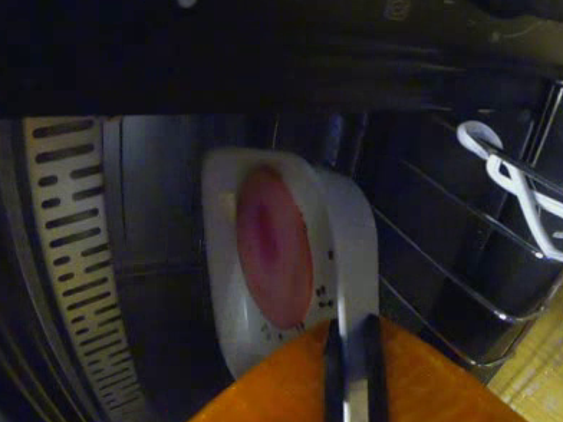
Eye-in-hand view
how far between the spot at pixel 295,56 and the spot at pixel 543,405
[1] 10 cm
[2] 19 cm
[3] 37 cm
2
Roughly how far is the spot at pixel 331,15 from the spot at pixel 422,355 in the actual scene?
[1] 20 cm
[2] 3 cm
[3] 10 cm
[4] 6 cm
3
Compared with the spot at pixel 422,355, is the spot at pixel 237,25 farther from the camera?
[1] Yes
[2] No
2
